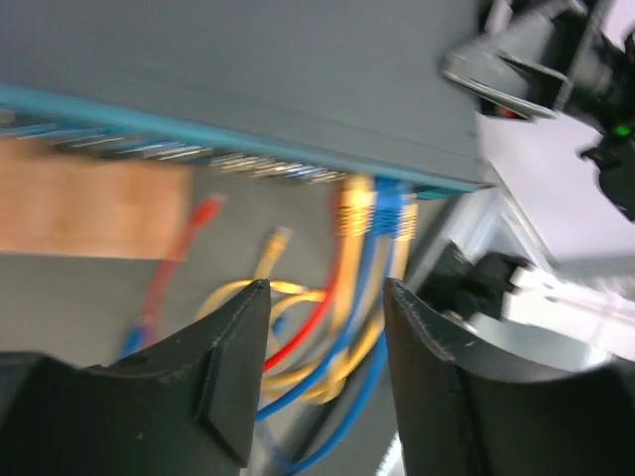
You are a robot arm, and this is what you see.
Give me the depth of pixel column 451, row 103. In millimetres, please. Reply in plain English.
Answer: From the viewpoint of this photo, pixel column 451, row 103 is 233 millimetres away.
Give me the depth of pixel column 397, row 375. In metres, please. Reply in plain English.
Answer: Pixel column 397, row 375 lies at roughly 0.115 metres from the camera.
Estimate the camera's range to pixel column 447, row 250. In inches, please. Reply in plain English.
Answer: Along the camera's viewing axis, pixel column 447, row 250 is 26.2 inches out.
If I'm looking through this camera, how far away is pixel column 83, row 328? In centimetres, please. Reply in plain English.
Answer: Looking through the camera, pixel column 83, row 328 is about 37.2 centimetres away.
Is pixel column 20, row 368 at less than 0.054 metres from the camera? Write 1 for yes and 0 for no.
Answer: 1
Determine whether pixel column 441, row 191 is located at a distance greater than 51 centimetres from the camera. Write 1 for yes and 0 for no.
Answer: 0
